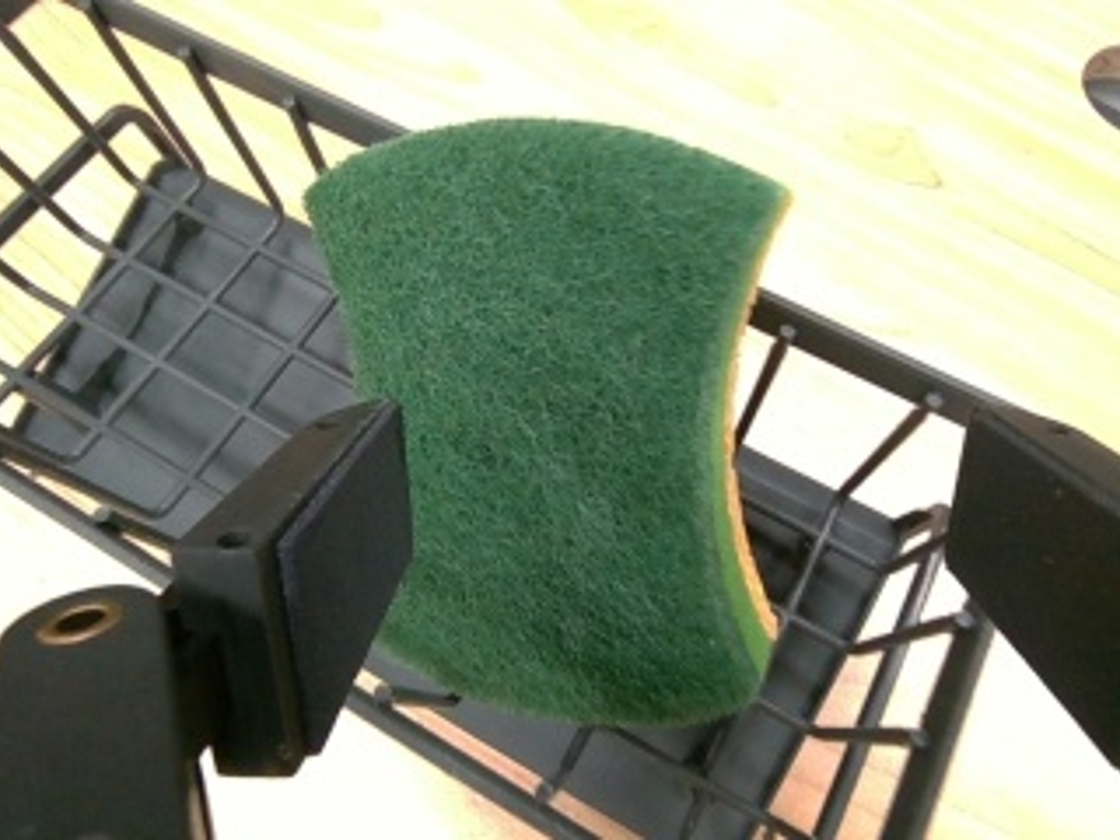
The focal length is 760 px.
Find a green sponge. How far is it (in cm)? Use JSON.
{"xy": [544, 243], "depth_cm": 11.3}
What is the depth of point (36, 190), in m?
0.184
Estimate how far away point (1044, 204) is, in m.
0.267
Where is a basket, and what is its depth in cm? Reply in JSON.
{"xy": [152, 362], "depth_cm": 18.7}
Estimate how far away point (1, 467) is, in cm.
12.1
